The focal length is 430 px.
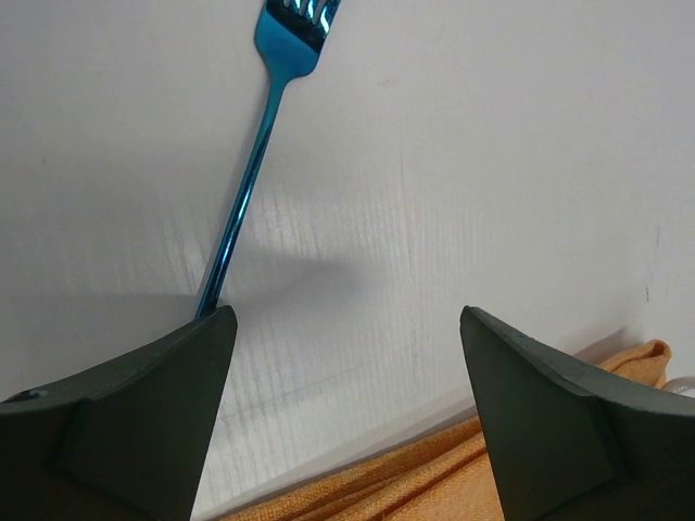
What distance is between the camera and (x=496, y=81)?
0.199 meters

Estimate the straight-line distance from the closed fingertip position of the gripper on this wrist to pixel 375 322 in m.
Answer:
0.038

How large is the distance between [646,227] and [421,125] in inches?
8.21

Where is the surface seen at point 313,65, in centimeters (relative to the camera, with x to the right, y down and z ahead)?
(-1.3, -7.1, 15.0)

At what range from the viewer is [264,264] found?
0.509 ft

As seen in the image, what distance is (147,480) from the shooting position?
87 mm

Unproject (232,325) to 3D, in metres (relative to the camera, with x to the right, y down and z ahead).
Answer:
(-0.041, 0.020, 0.148)

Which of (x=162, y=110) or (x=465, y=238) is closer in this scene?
(x=162, y=110)

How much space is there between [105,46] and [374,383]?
0.514ft

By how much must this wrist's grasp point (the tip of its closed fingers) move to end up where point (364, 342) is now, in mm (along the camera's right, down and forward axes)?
(8, 15, 34)

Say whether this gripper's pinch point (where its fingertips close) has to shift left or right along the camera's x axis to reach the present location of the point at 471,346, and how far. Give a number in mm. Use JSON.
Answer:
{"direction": "right", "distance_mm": 40}

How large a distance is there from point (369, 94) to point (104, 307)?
121 mm

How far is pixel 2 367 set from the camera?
0.394ft

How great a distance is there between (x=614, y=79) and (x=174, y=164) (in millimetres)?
249

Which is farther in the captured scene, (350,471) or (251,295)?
(350,471)

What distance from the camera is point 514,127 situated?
0.210 metres

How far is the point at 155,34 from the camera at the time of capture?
0.415 ft

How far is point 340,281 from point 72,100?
106mm

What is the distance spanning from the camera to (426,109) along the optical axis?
0.181 metres

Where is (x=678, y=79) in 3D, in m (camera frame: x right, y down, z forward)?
(0.218, -0.125, 0.281)

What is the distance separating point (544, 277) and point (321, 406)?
0.483 ft

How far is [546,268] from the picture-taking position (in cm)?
24.0

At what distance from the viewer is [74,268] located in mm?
125

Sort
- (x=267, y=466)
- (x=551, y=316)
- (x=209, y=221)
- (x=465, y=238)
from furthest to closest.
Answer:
(x=551, y=316) > (x=465, y=238) > (x=267, y=466) > (x=209, y=221)

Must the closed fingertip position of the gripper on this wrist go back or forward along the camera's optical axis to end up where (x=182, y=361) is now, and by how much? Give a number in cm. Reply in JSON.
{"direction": "back", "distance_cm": 4.4}

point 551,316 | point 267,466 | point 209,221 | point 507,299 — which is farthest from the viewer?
point 551,316

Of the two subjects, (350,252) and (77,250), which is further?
(350,252)
